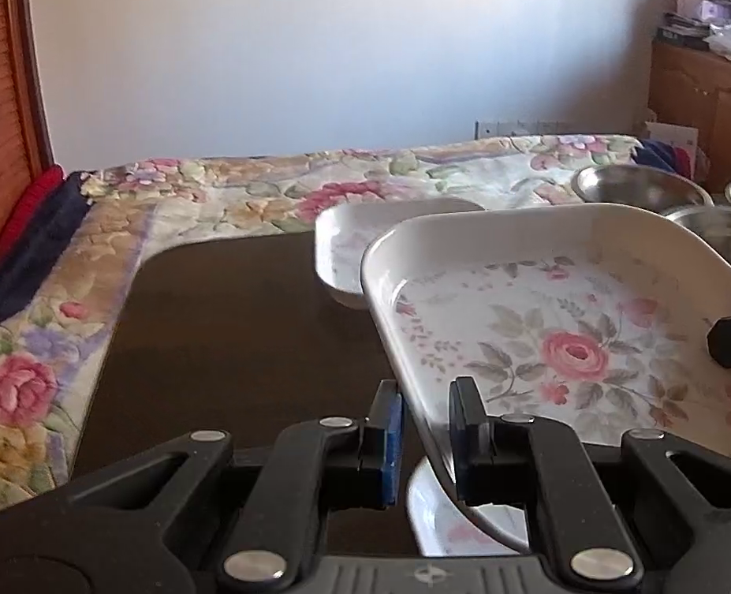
**What distance separates the point at 296,141 from the camera?
[A] 4.58 m [B] 2.18 m [C] 0.49 m [D] 1.04 m**
[B]

**What depth does the camera see the point at 182,475 at?
[A] 0.12 m [B] 0.09 m [C] 0.17 m [D] 0.25 m**
[B]

**Find the depth of the point at 177,104.
[A] 2.05 m [B] 3.09 m**
[A]

**Is the point at 236,304 nearer to the camera than the point at 218,63, or the other way round?
[A] the point at 218,63 [B] the point at 236,304**
[B]

**The point at 218,63 is how far from the point at 177,104?
[A] 0.22 m [B] 0.10 m [C] 0.15 m**
[A]

